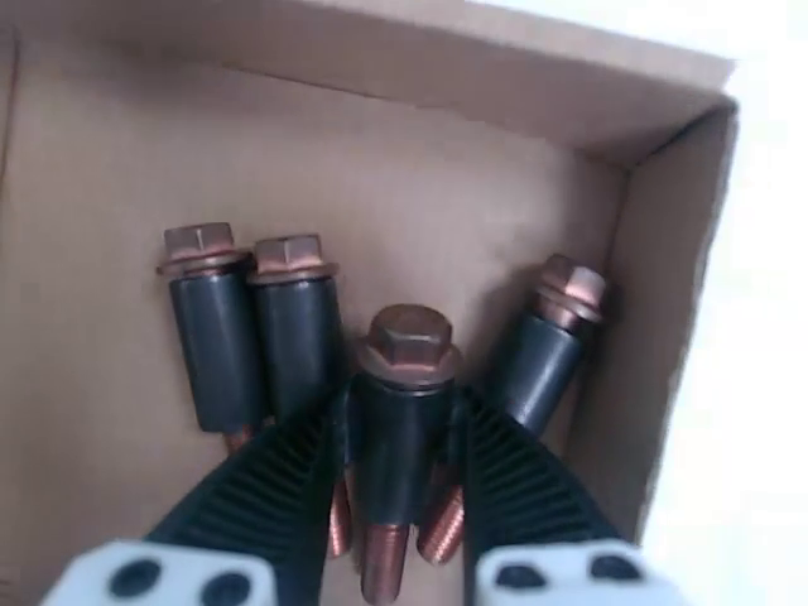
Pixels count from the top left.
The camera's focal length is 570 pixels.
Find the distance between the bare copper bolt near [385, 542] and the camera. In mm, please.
132 mm
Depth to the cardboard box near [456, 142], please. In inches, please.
5.3 in
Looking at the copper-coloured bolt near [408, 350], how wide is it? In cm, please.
1.9 cm
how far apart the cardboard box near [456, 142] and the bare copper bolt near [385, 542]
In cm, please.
9.5 cm
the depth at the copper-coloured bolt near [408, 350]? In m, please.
0.110 m
